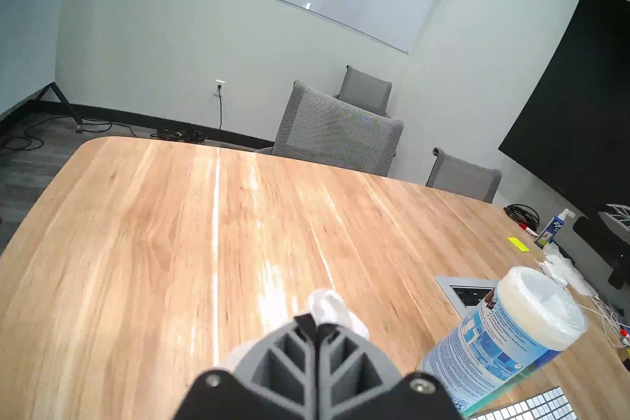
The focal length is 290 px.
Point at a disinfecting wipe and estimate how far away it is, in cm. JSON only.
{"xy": [530, 319], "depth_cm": 27.5}
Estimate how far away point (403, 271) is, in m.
0.63
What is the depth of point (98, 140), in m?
0.61
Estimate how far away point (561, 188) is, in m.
1.14
